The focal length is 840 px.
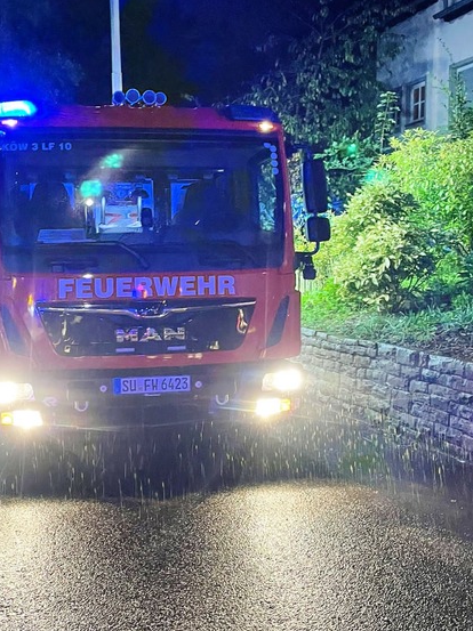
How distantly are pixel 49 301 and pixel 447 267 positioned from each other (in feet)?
20.9

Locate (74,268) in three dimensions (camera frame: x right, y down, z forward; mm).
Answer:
(-1277, -370, 6580)

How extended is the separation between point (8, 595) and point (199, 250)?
3.29 meters

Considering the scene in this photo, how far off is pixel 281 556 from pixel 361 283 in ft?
21.3

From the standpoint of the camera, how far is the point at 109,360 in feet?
22.0

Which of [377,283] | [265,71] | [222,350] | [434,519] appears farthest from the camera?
[265,71]

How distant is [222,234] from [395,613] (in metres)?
3.65

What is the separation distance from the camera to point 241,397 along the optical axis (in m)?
7.09

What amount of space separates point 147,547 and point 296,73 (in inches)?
698

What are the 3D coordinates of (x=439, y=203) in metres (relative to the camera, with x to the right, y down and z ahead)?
(2.82, -1.57, 11.89)

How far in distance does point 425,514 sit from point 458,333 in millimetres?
3371

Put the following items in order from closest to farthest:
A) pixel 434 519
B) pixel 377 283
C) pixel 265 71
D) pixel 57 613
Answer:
pixel 57 613 → pixel 434 519 → pixel 377 283 → pixel 265 71

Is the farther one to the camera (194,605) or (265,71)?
(265,71)

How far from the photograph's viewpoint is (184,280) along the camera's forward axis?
681 cm

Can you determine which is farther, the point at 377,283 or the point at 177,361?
the point at 377,283

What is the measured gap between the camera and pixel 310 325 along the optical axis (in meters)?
11.6

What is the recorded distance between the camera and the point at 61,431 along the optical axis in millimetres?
6778

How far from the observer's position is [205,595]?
457 centimetres

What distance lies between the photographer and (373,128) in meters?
19.3

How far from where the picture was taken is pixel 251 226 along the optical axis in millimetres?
7248

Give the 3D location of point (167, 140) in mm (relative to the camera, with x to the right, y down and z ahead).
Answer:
(-588, -1488, 7097)

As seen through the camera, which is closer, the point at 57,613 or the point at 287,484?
the point at 57,613

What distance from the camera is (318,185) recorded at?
299 inches
